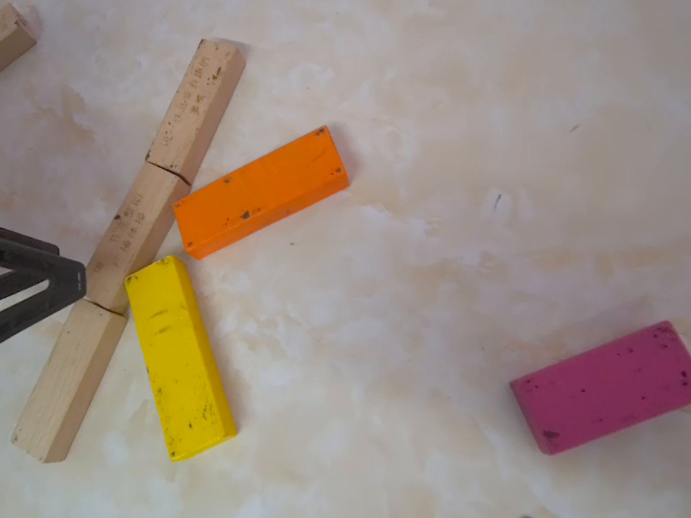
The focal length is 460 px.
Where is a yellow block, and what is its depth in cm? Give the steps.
Position in the image: (195, 414)
Opposite edges: (148, 266), (205, 449)
Span in the image = sqrt((205 - 148)^2 + (449 - 266)^2) = 192 px
Real span: about 9.0 cm
Distance from the camera = focal length * real span / span in the image = 460 * 9.0 / 192 = 21.6 cm
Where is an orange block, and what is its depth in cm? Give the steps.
Position in the image: (281, 183)
Opposite edges: (181, 233), (338, 155)
Span in the image = sqrt((338 - 181)^2 + (233 - 155)^2) = 175 px
Real span: about 8.8 cm
Distance from the camera = focal length * real span / span in the image = 460 * 8.8 / 175 = 23.1 cm
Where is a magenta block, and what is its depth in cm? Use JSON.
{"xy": [632, 380], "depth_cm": 17.2}
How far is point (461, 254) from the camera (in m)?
0.213
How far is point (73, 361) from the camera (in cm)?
23.3
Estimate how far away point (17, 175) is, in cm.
29.0
